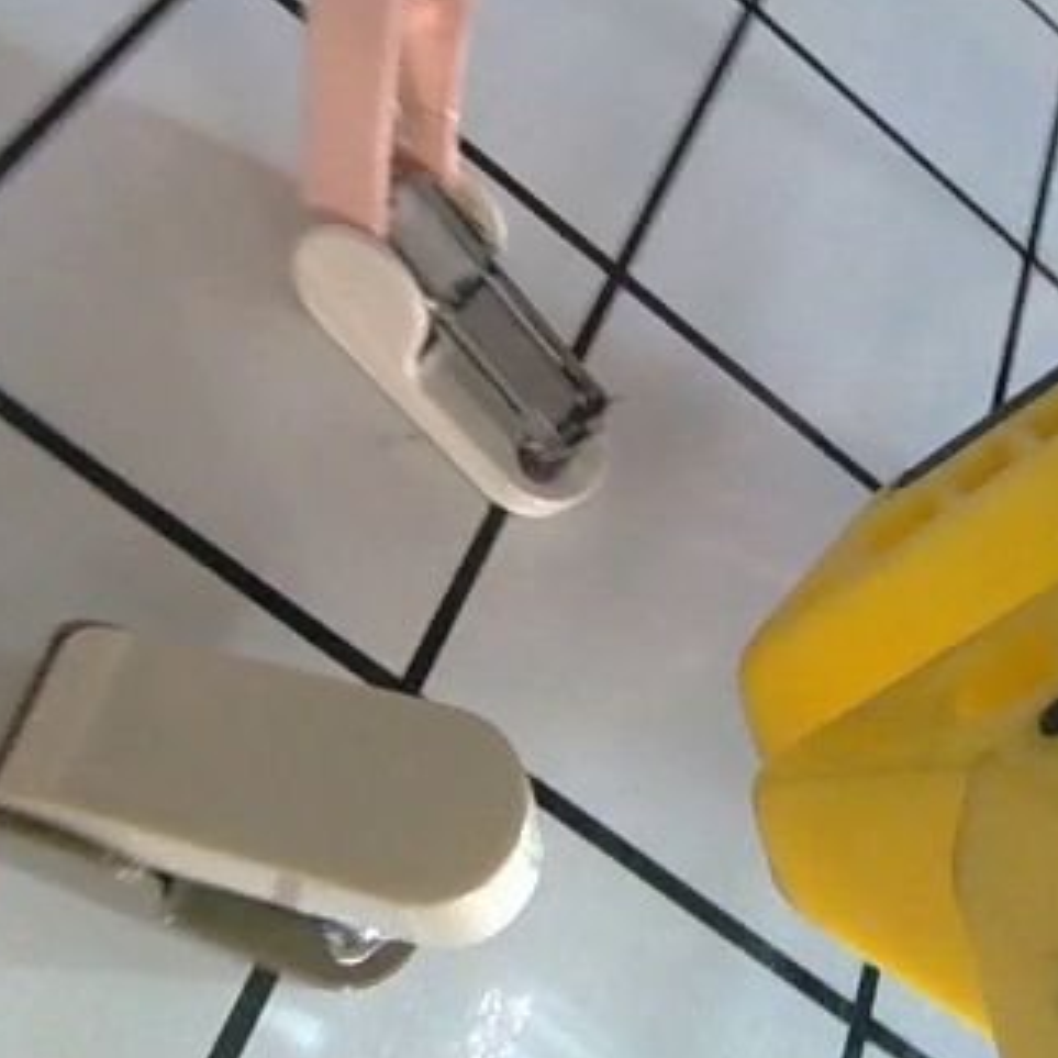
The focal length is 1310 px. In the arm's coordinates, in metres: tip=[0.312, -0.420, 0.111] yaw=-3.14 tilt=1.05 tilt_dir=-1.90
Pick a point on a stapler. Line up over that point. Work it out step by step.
Stapler: at (327, 825)
Going straight down, the gripper lands at: (86, 917)
Offset right in the image ≈ 0.014 m
Offset up in the image ≈ 0.006 m
Image right, in the arm's axes = (cos(yaw), sin(yaw)) = (cos(-3.14), sin(-3.14)) = (-1.000, -0.002)
Image up, in the arm's axes = (-sin(yaw), cos(yaw)) = (0.002, -1.000)
Move = offset right × image right + offset up × image up = 0.014 × (-1.000, -0.002) + 0.006 × (0.002, -1.000) = (-0.014, -0.006) m
New position = tip + move = (0.312, -0.420) + (-0.014, -0.006) = (0.298, -0.426) m
Length of the move = √((-0.014)² + (-0.006)²) = 0.015 m
Already lined up (within 0.02 m)? 0.015 < 0.02, so yes
